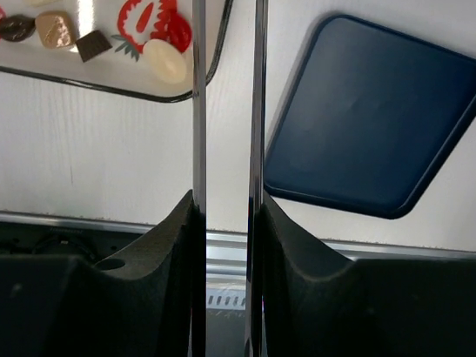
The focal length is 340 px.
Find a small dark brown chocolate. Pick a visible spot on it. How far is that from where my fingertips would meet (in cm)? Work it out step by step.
Where the fingertips would meet: pixel (227, 200), depth ~ 14.9 cm
Small dark brown chocolate: pixel (16, 28), depth ~ 25.7 cm
Forward = object depth - fingertip depth = 25.7 - 14.9 = 10.8 cm
Right of the fingertips ~ -16.2 cm
Down from the fingertips ~ -11.7 cm
Distance = sqrt(forward**2 + right**2 + down**2) = sqrt(10.8**2 + (-16.2)**2 + (-11.7)**2) = 22.7 cm
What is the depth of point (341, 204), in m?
0.385
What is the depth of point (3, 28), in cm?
25.6
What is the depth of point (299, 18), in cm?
28.4
